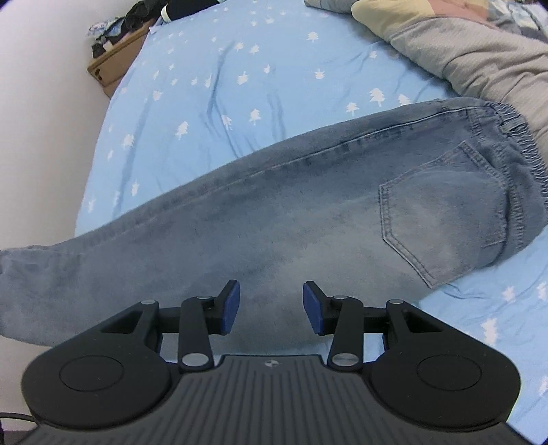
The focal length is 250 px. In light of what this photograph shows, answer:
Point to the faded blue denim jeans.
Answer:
(274, 212)

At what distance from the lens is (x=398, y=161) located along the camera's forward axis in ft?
0.982

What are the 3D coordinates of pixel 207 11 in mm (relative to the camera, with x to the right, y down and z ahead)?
(-273, -856, 761)

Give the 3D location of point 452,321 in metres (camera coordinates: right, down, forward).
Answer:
(0.211, 0.120, 0.232)

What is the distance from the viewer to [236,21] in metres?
0.641

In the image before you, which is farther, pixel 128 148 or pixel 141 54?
pixel 141 54

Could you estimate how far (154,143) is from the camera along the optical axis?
1.639 ft

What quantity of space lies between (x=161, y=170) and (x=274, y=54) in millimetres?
368

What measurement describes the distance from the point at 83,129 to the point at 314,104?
3.657 feet

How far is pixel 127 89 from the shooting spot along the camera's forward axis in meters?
0.649

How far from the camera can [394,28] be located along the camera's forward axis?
371mm

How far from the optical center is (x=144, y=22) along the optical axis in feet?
2.763

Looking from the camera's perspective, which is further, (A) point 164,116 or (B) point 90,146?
(B) point 90,146

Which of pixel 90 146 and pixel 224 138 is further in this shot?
pixel 90 146

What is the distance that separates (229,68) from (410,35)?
1.355 ft

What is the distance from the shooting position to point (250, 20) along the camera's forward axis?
2.037ft

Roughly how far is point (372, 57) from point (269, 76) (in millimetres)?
228

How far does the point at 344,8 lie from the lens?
478 millimetres
